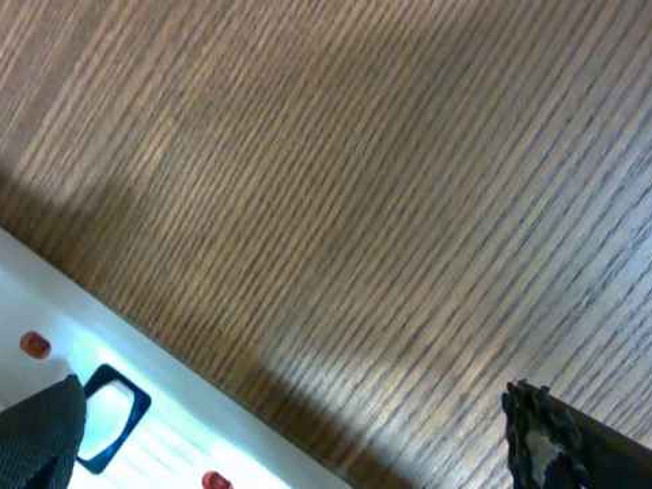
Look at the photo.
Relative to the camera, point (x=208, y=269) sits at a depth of 4.7 in.
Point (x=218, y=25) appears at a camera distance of 4.6 in.
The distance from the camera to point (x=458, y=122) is 4.4 in.
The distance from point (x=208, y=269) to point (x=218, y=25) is 2.6 in.
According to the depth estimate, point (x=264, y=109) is 4.6 in from the camera.
